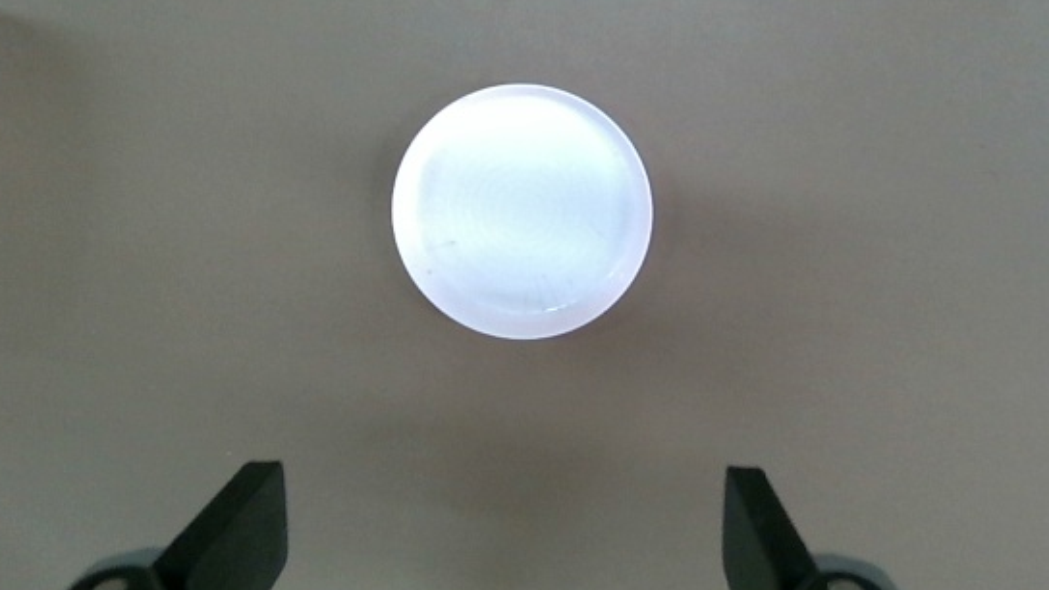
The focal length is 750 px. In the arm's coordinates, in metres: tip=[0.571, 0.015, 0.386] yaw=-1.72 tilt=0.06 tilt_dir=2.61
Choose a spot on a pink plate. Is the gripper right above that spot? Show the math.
Pink plate: at (519, 211)
Where the gripper would land: (554, 203)
Error right in the image ≈ -0.024 m
Error up in the image ≈ -0.006 m
Image right, in the arm's axes = (cos(yaw), sin(yaw)) = (cos(-1.72), sin(-1.72)) = (-0.149, -0.989)
Image up, in the arm's axes = (-sin(yaw), cos(yaw)) = (0.989, -0.149)
Move = error right × image right + error up × image up = -0.024 × (-0.149, -0.989) + (-0.006) × (0.989, -0.149) = (-0.002, 0.025) m
Target = tip + move = (0.571, 0.015) + (-0.002, 0.025) = (0.569, 0.040) m
Distance to move = √((-0.002)² + 0.025²) = 0.025 m
Lined up (within 0.02 m)? 0.025 ≥ 0.02, so no
